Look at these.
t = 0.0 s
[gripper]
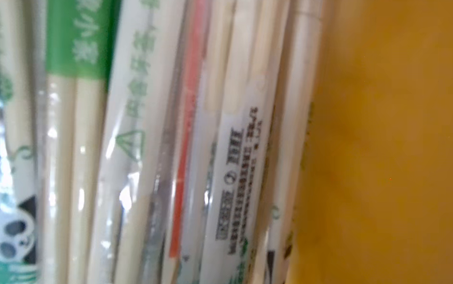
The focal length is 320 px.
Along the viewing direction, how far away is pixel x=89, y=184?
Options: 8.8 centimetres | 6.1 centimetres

8.8 centimetres

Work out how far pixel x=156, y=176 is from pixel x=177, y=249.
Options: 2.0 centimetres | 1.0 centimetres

2.0 centimetres

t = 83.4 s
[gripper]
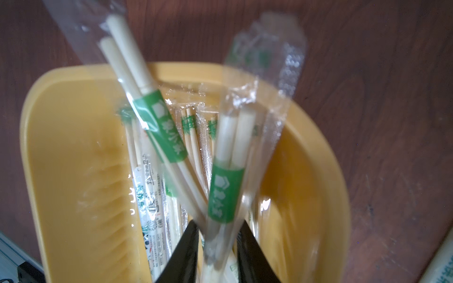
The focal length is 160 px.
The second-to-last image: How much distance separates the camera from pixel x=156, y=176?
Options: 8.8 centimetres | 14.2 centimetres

8.8 centimetres

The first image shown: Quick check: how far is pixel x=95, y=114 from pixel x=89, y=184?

1.7 centimetres

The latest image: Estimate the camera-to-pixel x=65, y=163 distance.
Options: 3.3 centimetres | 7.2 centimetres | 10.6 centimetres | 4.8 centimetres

10.6 centimetres

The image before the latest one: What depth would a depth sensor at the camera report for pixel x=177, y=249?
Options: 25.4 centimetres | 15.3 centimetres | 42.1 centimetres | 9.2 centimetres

9.2 centimetres

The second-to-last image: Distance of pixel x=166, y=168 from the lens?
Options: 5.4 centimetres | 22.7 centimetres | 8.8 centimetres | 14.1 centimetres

8.8 centimetres

